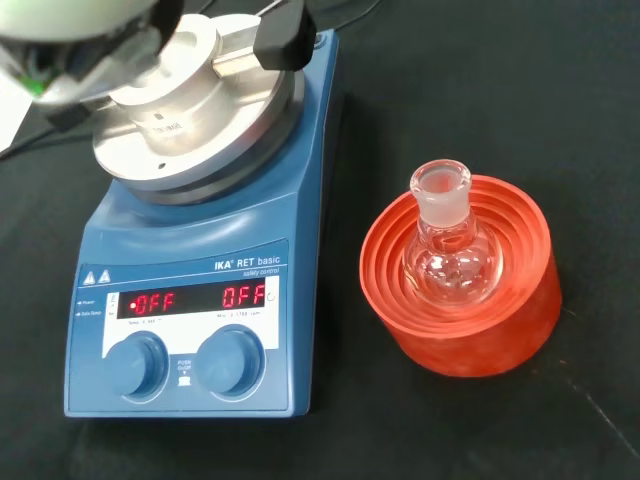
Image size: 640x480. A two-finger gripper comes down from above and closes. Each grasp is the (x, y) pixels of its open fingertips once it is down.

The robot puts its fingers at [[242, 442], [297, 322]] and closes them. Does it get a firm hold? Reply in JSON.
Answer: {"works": false, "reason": "misses"}

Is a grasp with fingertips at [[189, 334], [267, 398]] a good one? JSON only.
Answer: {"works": true}

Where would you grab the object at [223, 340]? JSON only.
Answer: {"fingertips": [[214, 415], [241, 311]]}

